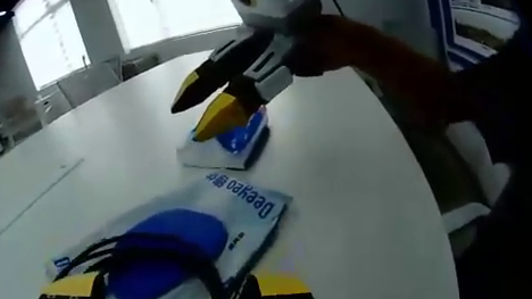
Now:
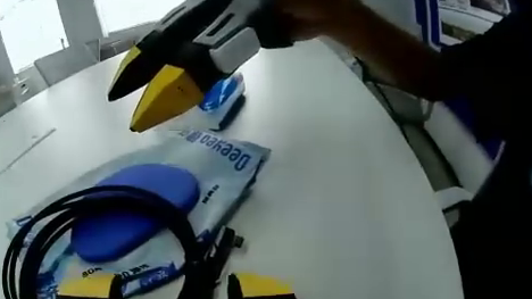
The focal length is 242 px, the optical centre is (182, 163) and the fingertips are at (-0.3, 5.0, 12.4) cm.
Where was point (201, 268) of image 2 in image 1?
out of view
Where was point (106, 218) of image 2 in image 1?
[140, 265]
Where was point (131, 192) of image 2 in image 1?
[162, 241]
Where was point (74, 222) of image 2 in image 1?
[111, 267]
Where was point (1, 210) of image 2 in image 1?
[36, 245]
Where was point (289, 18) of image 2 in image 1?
[319, 55]
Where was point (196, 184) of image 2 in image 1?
[223, 230]
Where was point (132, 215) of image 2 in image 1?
[163, 263]
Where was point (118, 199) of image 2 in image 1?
[151, 247]
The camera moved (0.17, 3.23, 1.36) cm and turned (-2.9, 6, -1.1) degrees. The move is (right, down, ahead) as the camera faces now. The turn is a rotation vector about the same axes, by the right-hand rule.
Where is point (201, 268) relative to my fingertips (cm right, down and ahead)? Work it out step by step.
In image 1: out of view, so can't triangulate
Depth by eye ≈ 13.3 cm
Right of the camera ≈ 1.1 cm
Down from the camera ≈ 6.2 cm
From the fingertips = (right, down, depth) − fingertips = (1.1, 6.2, 13.3) − (-0.3, 5.0, 12.4) = (1.4, 1.2, 0.9) cm
Between the fingers? maybe
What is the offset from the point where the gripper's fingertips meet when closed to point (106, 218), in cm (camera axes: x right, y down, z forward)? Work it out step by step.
In image 1: (140, 265)
Lens distortion: too large to triangulate
Depth by eye ≈ 17.6 cm
Right of the camera ≈ -5.8 cm
Down from the camera ≈ 4.2 cm
From the fingertips = (right, down, depth) − fingertips = (-5.8, 4.2, 17.6) − (-0.3, 5.0, 12.4) = (-5.5, -0.8, 5.2) cm
Between the fingers? no
